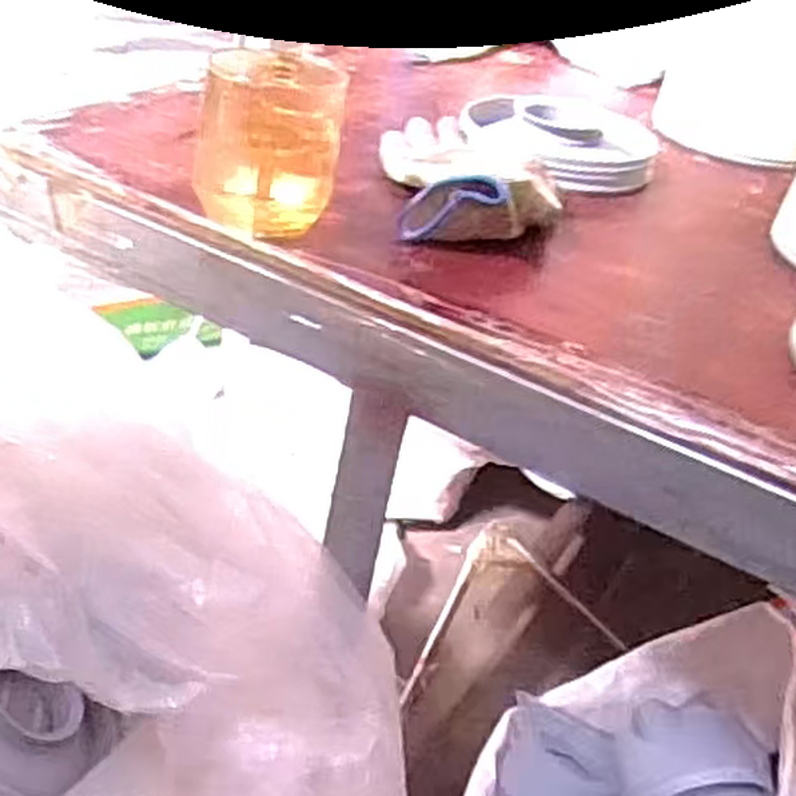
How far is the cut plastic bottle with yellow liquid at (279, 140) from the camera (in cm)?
51.3
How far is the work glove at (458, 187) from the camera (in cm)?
57.6
